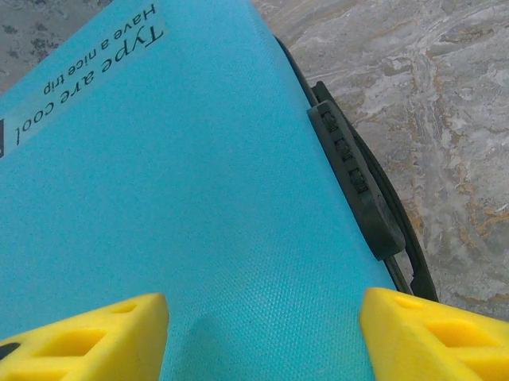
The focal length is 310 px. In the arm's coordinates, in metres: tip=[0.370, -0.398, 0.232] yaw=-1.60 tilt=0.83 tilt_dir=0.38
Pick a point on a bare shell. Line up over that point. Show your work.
Bare shell: at (199, 199)
Spot straight below the gripper: (274, 306)
Offset right in the image ≈ -0.031 m
Offset up in the image ≈ 0.040 m
Image right, in the arm's axes = (cos(yaw), sin(yaw)) = (cos(-1.60), sin(-1.60)) = (-0.029, -1.000)
Image up, in the arm's axes = (-sin(yaw), cos(yaw)) = (1.000, -0.029)
Move = offset right × image right + offset up × image up = -0.031 × (-0.029, -1.000) + 0.040 × (1.000, -0.029) = (0.041, 0.030) m
Target = tip + move = (0.370, -0.398) + (0.041, 0.030) = (0.411, -0.368) m
Length of the move = √(0.041² + 0.030²) = 0.051 m
Lined up to begin with (within 0.02 m)? 0.051 ≥ 0.02, so no
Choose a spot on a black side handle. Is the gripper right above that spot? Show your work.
Black side handle: at (354, 182)
Spot straight below the gripper: (274, 306)
Offset right in the image ≈ 0.026 m
Offset up in the image ≈ 0.046 m
Image right, in the arm's axes = (cos(yaw), sin(yaw)) = (cos(-1.60), sin(-1.60)) = (-0.029, -1.000)
Image up, in the arm's axes = (-sin(yaw), cos(yaw)) = (1.000, -0.029)
Move = offset right × image right + offset up × image up = 0.026 × (-0.029, -1.000) + 0.046 × (1.000, -0.029) = (0.045, -0.027) m
Target = tip + move = (0.370, -0.398) + (0.045, -0.027) = (0.415, -0.425) m
Length of the move = √(0.045² + (-0.027)²) = 0.052 m
Lined up (within 0.02 m)? 0.052 ≥ 0.02, so no
